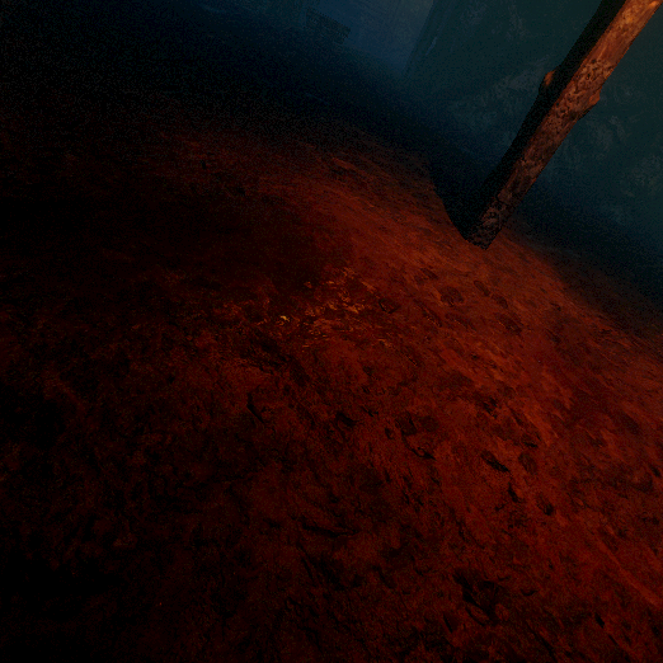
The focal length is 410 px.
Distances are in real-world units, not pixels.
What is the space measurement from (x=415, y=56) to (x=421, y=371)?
1471 cm

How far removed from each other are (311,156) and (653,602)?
3953 mm

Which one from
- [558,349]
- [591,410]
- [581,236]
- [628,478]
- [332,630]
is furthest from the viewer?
[581,236]

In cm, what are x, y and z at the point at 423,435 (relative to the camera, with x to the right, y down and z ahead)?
(38, 42, 166)

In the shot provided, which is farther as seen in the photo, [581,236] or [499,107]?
[499,107]

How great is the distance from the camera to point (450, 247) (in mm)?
3557

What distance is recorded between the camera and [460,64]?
12.0 metres

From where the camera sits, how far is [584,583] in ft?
4.69

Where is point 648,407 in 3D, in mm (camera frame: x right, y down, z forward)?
(2118, 508, 2720)

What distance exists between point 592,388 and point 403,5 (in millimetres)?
22653

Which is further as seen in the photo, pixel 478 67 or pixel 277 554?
pixel 478 67

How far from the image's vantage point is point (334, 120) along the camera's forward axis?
539 centimetres

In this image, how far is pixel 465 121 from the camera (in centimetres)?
1085

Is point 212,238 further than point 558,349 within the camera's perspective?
No

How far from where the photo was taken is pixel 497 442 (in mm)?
1815

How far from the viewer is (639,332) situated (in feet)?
13.0

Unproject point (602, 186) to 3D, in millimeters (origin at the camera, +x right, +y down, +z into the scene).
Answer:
(6287, -3363, 9499)

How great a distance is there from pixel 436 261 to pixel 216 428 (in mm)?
2327

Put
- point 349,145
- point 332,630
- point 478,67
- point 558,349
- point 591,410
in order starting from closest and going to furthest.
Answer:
point 332,630 < point 591,410 < point 558,349 < point 349,145 < point 478,67

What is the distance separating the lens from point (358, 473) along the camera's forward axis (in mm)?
1384

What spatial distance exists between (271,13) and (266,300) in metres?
14.4

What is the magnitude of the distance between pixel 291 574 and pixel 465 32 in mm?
15408

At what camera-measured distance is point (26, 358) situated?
4.02 ft
